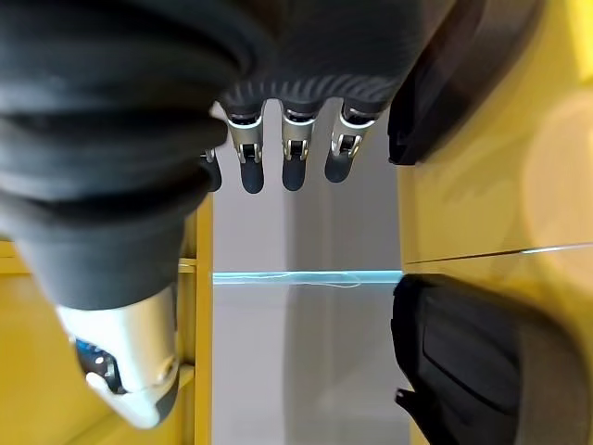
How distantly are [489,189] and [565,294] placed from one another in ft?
0.32

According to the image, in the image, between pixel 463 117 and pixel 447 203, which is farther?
pixel 447 203

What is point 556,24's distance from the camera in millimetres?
157

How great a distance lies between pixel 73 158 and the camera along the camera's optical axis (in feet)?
0.17

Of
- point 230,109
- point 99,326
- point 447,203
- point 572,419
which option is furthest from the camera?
point 447,203

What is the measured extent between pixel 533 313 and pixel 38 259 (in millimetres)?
230

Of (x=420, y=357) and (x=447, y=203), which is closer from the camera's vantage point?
(x=420, y=357)

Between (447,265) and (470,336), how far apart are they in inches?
4.42

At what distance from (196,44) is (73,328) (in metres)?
0.07

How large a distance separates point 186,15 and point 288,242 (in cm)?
77.8

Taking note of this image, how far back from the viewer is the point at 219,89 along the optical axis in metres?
0.06

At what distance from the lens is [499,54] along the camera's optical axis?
185 mm

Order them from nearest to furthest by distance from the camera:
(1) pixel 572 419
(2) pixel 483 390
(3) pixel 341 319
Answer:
(1) pixel 572 419
(2) pixel 483 390
(3) pixel 341 319

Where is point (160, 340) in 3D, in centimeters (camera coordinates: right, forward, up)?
(-3.4, 8.2, -2.9)

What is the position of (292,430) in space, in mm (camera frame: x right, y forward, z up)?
(26, 781, -514)

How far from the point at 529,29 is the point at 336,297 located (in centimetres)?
67.7

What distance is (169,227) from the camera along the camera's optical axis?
0.07 m

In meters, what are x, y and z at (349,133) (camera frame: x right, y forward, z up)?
(0.031, 0.137, 0.048)

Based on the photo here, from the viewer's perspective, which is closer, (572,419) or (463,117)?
(572,419)

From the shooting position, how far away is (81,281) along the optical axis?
0.210ft

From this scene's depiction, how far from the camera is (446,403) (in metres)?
0.23

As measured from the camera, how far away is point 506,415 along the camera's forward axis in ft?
0.57

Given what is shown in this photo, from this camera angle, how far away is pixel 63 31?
1.63 inches
